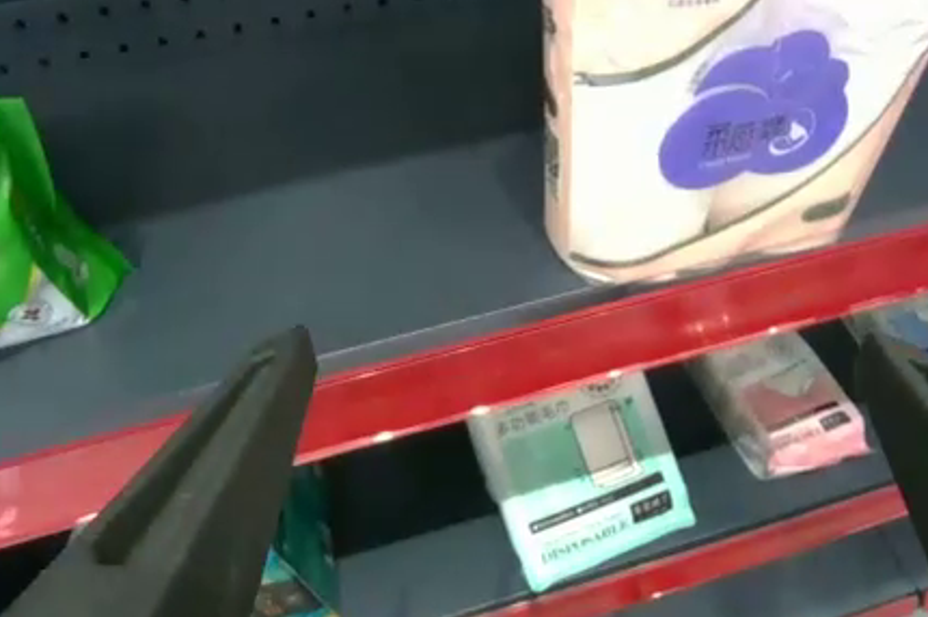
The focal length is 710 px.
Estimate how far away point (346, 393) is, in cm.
32.5
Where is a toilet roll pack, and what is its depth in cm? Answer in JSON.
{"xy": [732, 87], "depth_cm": 26.2}
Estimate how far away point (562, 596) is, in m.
0.657
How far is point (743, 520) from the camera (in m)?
0.715
